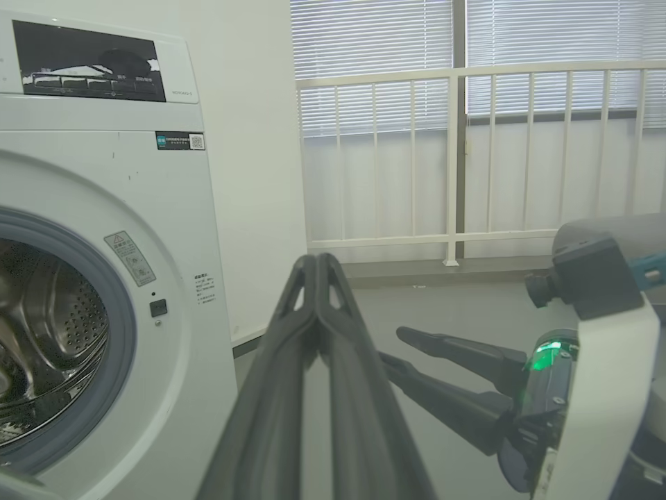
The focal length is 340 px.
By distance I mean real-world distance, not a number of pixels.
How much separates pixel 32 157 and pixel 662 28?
7.820ft

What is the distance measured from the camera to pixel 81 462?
444mm

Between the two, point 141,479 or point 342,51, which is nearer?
point 141,479

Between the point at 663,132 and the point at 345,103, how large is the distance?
1.603m

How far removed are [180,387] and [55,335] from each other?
0.183 m

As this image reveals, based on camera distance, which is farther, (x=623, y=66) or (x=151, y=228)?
(x=623, y=66)

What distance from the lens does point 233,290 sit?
1200 millimetres

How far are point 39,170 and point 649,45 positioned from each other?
232.7cm

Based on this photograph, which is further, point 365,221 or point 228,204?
point 365,221

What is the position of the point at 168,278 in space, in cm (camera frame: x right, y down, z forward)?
(-24.1, 4.2, 49.7)

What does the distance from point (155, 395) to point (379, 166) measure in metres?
1.574

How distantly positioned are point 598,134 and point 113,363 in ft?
7.036

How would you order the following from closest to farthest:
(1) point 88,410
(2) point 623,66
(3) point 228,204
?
(1) point 88,410 < (3) point 228,204 < (2) point 623,66

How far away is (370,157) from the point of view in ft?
5.994

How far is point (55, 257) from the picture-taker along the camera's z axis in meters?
0.413

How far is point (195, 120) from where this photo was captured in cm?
47.5

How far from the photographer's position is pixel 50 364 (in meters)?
0.447

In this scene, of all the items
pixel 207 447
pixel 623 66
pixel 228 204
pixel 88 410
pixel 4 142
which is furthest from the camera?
pixel 623 66

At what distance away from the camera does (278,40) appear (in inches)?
46.38

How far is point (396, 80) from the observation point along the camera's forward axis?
5.551 feet

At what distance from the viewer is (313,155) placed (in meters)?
1.849

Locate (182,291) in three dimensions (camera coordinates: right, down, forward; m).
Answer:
(-0.226, 0.062, 0.505)

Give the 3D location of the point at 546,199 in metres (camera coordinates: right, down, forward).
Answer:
(1.126, -0.266, 1.776)
